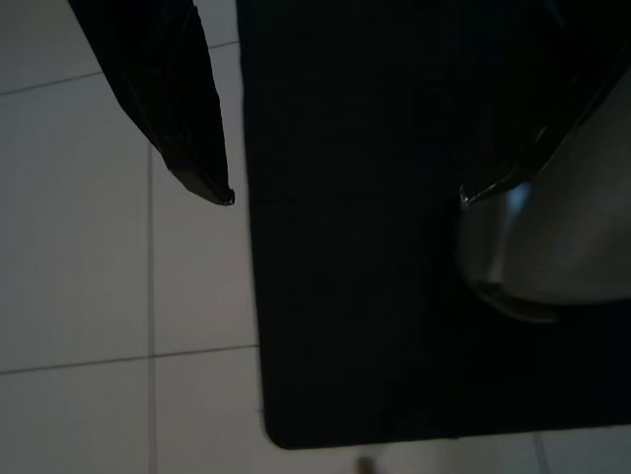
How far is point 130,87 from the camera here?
0.220 feet

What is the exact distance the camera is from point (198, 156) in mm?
83

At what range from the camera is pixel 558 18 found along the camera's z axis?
67 millimetres

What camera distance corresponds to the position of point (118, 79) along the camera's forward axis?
0.07m

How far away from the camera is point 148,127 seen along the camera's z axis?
0.243 feet

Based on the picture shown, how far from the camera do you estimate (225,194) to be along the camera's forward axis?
102 mm

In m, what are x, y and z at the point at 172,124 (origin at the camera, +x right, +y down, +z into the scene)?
(-0.027, -0.023, 0.074)

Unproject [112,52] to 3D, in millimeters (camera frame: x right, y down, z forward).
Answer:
(-33, -31, 62)

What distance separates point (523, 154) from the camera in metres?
0.08

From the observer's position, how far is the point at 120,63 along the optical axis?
0.06 meters

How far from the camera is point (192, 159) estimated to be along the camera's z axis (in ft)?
0.27
